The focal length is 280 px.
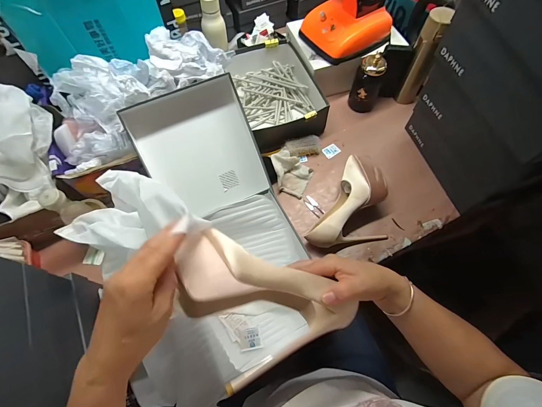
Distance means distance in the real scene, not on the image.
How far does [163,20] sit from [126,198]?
1.607ft

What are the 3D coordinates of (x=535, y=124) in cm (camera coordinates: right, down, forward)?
(40.1, -11.9, 42.4)

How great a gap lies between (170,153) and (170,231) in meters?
0.419

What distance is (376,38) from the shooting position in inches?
30.46

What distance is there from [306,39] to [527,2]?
0.522 m

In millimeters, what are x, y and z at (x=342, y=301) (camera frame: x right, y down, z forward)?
(81, 112, 311)

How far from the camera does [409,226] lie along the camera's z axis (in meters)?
0.671

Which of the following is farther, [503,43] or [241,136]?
[241,136]

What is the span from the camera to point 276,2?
955 millimetres

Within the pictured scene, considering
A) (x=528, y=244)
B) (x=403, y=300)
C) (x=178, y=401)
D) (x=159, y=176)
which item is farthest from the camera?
(x=528, y=244)

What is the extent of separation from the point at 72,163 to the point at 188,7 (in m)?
0.592

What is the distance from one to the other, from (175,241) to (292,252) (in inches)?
13.08

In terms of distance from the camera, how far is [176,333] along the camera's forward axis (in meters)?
0.465

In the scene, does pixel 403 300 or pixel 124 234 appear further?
pixel 124 234

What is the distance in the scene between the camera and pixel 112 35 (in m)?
0.666

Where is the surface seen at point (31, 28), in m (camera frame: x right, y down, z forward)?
(-0.516, -0.375, 0.606)

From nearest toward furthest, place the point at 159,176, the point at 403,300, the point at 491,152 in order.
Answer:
the point at 403,300 < the point at 491,152 < the point at 159,176

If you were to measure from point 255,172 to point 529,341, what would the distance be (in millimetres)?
1031

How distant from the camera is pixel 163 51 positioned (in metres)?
0.656

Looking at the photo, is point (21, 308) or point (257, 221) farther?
point (257, 221)

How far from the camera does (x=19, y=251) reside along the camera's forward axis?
0.590 metres

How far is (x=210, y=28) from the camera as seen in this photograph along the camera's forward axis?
30.39 inches

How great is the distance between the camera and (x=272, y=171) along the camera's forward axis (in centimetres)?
71.7
